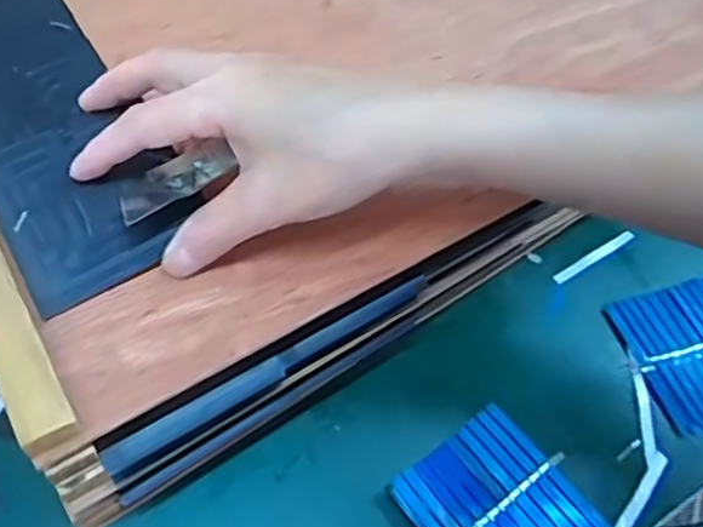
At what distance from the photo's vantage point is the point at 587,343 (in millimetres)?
440

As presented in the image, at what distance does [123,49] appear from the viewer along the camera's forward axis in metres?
0.341

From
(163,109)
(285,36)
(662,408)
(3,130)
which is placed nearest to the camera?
(163,109)

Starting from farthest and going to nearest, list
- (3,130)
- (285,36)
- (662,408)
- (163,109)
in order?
(662,408) > (285,36) > (3,130) > (163,109)

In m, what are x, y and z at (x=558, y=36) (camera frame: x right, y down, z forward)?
(0.111, -0.125, 0.399)

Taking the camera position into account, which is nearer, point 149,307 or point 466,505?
point 149,307

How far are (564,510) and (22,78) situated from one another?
1.060 ft

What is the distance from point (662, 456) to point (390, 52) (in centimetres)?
24.5

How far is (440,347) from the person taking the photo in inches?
16.55

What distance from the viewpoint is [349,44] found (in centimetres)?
36.5

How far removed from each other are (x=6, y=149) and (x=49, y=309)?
0.260 feet

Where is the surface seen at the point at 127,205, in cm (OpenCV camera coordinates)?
(-8.6, -2.2, 26.4)

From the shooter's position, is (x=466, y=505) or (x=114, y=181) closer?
(x=114, y=181)

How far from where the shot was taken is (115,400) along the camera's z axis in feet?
0.838

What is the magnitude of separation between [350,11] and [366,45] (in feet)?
0.093

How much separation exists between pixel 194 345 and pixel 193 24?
17.9cm

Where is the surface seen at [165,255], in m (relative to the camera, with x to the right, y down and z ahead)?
(-0.074, -0.003, 0.276)

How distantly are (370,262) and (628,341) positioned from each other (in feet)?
0.647

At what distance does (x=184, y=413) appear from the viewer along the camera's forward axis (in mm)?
289

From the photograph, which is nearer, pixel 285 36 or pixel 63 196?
pixel 63 196

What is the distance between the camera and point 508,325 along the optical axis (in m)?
0.435

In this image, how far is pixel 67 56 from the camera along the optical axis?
0.323 metres

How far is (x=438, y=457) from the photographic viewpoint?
369 mm
